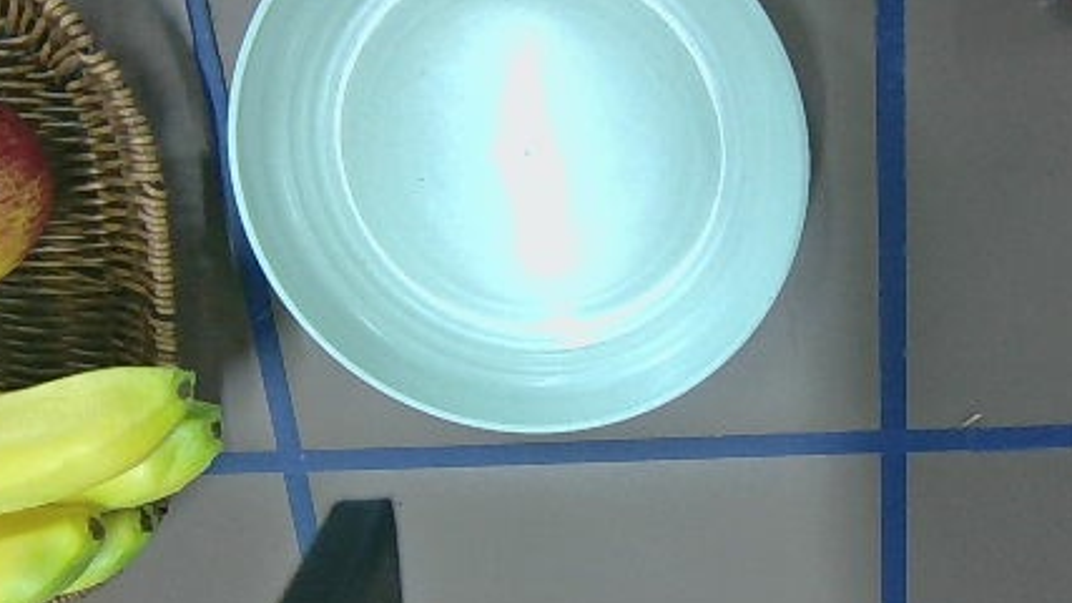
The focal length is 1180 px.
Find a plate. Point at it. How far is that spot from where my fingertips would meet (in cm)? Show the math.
Where the fingertips would meet: pixel (749, 517), depth ≈ 15.9 cm
Plate: pixel (520, 124), depth ≈ 40.5 cm
Ahead = object depth - fingertip depth = 40.5 - 15.9 = 24.6 cm
Right of the fingertips ≈ -6.1 cm
Down from the fingertips ≈ -7.6 cm
Distance = √(ahead² + right² + down²) = √(24.6² + (-6.1)² + (-7.6)²) = 26.5 cm
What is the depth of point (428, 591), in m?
0.486
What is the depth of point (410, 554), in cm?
48.0
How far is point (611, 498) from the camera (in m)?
0.464
